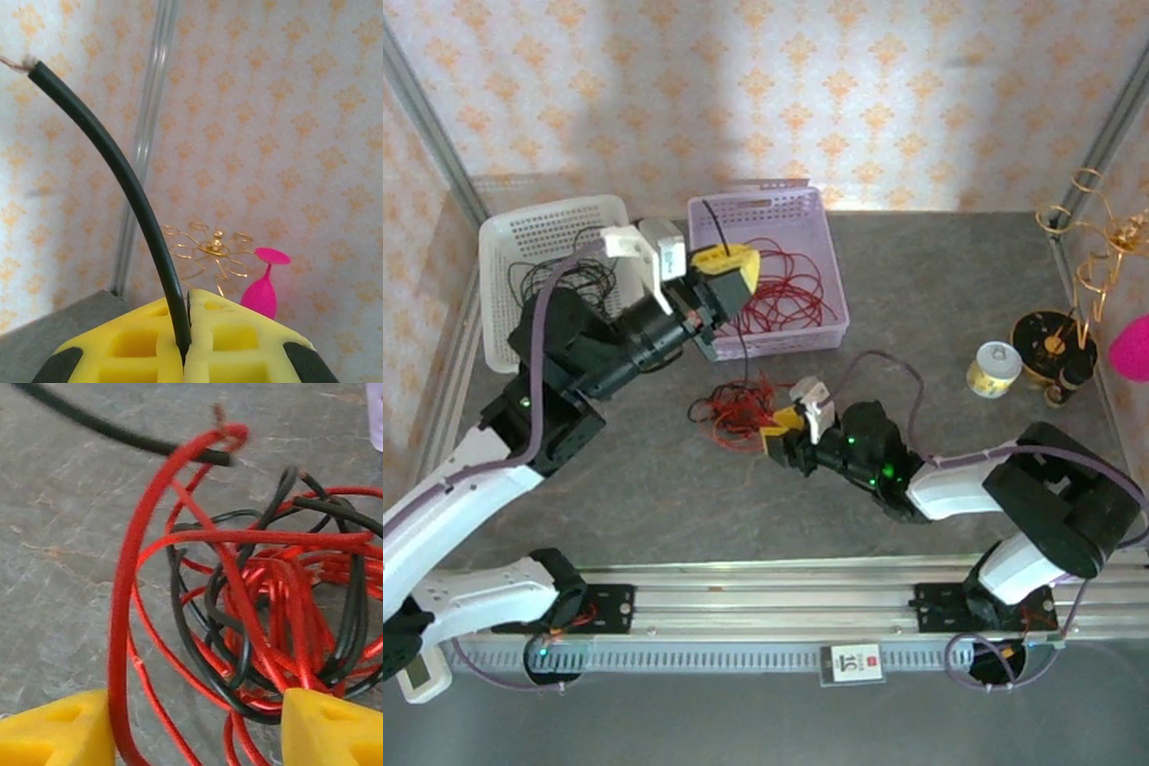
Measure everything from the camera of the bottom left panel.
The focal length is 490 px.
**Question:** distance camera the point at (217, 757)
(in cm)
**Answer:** 18.4 cm.

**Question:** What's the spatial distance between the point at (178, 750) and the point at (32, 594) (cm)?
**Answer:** 12.4 cm.

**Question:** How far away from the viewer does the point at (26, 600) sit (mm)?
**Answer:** 265 mm.

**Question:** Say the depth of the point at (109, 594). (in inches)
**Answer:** 9.9 in.

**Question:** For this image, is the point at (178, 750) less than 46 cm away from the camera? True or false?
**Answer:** True.

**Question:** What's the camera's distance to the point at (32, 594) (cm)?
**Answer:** 26.7 cm.

